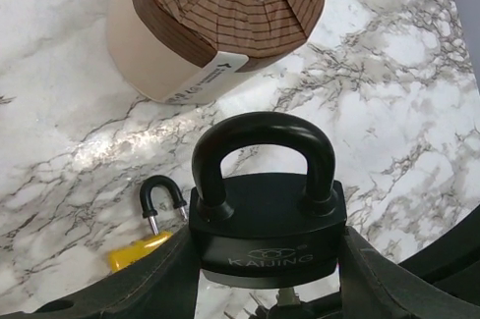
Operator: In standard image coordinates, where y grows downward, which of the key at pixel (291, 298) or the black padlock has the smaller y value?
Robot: The black padlock.
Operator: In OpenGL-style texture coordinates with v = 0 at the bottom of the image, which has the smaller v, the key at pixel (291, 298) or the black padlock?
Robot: The key.
